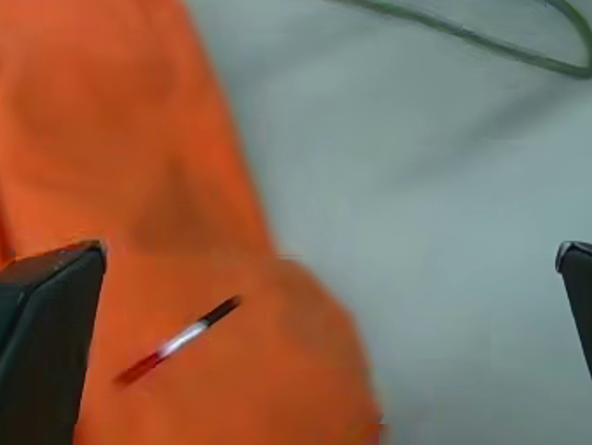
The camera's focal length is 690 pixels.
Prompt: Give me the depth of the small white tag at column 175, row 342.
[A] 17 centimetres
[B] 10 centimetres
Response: A

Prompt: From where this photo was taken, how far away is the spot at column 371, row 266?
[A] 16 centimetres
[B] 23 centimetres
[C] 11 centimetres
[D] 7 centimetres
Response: B

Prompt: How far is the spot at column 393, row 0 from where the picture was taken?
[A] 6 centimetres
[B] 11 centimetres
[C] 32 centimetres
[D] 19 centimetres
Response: C

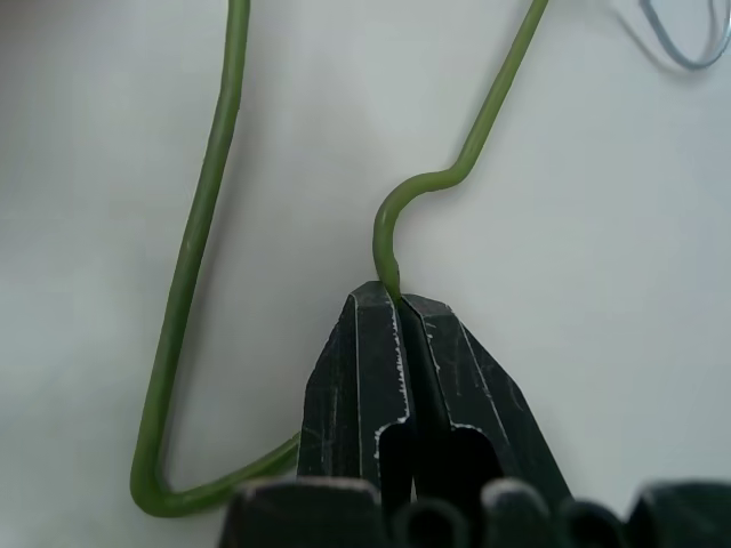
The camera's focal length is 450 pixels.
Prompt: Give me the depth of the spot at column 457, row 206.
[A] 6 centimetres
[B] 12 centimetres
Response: B

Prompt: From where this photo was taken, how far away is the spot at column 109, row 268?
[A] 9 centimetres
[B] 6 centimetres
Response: A

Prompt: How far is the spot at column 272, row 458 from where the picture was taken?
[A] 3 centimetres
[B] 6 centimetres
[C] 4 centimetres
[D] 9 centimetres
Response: D

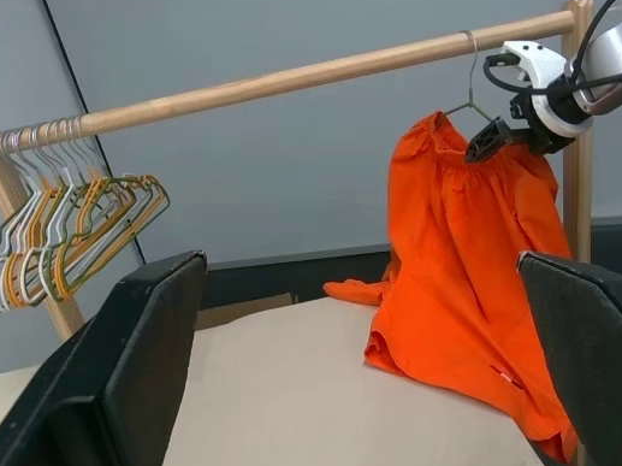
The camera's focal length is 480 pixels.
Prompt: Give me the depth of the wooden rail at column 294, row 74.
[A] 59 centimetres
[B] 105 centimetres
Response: A

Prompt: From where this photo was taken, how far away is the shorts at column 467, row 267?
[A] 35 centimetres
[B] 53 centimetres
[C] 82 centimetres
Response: B

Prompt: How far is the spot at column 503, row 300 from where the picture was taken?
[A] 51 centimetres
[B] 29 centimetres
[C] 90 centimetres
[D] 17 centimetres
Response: A

